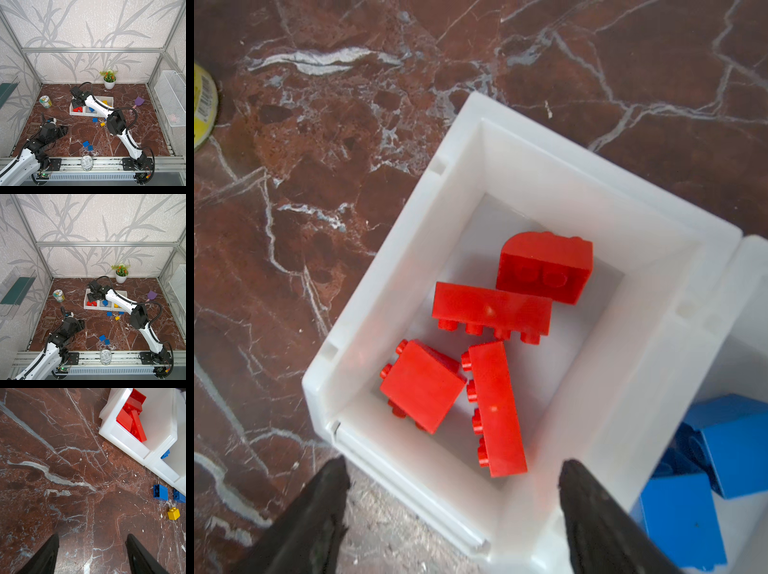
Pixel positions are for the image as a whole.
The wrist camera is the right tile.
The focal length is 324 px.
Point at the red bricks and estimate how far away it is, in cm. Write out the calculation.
Location: (491, 307)
Endpoints: (433, 304), (549, 323)
Apparent span = sqrt((549 - 433)^2 + (323 - 304)^2) = 118 px
Real span ≈ 6.3 cm
Depth = focal length * real span / apparent span = 324 * 6.3 / 118 = 17.3 cm
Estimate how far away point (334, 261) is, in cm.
22.9
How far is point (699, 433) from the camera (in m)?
0.159
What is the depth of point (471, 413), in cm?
20.1
